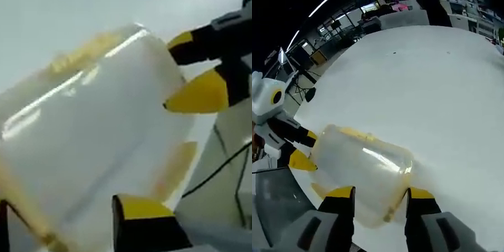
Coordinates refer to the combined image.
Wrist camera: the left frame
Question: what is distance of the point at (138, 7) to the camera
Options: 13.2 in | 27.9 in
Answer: 13.2 in

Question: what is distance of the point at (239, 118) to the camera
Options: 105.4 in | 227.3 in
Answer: 105.4 in

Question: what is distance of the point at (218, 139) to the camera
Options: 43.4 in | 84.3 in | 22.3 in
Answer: 84.3 in

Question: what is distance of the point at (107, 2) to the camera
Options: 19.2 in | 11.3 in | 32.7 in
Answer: 11.3 in

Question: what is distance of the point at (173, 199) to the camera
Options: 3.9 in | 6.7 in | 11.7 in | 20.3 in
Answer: 11.7 in

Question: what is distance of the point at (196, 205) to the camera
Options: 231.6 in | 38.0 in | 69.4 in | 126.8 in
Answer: 69.4 in

